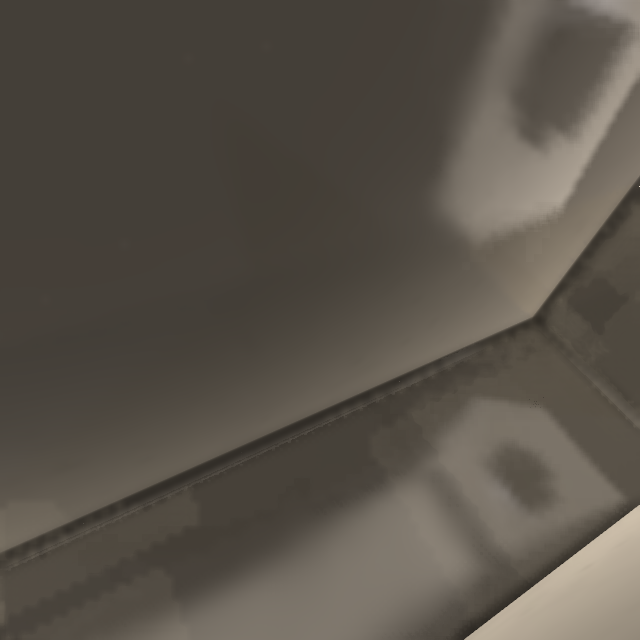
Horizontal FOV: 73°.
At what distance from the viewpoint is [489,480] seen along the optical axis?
18.4cm

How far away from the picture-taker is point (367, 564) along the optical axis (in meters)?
0.159

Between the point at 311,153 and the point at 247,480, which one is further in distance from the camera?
the point at 247,480

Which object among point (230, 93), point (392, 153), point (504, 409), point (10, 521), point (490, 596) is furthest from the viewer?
point (504, 409)

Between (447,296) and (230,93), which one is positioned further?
(447,296)

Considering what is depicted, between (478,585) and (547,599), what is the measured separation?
38 mm

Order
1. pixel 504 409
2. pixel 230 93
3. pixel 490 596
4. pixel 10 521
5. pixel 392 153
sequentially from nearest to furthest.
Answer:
pixel 230 93 → pixel 392 153 → pixel 10 521 → pixel 490 596 → pixel 504 409

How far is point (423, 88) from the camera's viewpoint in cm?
8.9

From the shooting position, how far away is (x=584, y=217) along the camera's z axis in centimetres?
17.5

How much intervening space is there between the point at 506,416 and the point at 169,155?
7.44 inches

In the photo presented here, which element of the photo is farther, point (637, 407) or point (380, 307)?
point (637, 407)

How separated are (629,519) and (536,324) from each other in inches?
4.27

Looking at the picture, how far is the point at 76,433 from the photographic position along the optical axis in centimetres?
11.8

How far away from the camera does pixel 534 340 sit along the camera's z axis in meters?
0.236

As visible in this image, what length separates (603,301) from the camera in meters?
0.206

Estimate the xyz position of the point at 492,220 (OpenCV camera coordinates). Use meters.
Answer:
(0.057, -0.033, 0.142)

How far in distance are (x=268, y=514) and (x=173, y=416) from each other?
0.199 ft

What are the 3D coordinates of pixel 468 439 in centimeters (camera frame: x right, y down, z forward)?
(6.8, 5.4, 19.5)

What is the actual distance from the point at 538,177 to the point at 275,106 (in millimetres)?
98

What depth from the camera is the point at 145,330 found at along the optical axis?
0.102 metres

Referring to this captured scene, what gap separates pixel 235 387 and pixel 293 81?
0.312 ft

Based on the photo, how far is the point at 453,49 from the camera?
86 mm

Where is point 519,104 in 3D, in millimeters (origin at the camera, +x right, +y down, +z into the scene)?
(50, -54, 107)
